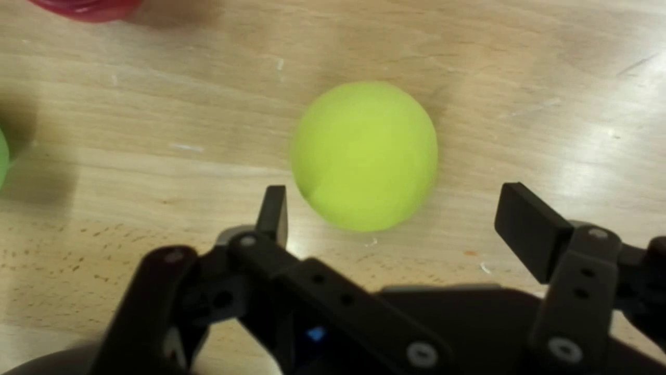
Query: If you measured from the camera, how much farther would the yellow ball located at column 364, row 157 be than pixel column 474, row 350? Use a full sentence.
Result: Seen from the camera, the yellow ball located at column 364, row 157 lies further off than pixel column 474, row 350 by about 5.8 cm.
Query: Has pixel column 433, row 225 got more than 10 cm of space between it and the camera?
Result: Yes
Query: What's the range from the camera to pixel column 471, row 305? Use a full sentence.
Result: The distance between the lens and pixel column 471, row 305 is 8.9 cm.
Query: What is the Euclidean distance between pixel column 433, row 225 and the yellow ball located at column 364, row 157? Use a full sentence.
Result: A straight line from pixel column 433, row 225 to the yellow ball located at column 364, row 157 would be 7.7 cm long.
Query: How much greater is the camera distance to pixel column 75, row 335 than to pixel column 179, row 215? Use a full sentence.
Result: The depth offset of pixel column 75, row 335 relative to pixel column 179, row 215 is 3.5 cm.
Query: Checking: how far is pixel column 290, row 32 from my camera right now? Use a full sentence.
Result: Measured from the camera, pixel column 290, row 32 is 17.2 cm away.
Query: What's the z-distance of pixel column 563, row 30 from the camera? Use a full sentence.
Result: Measured from the camera, pixel column 563, row 30 is 16.3 cm away.
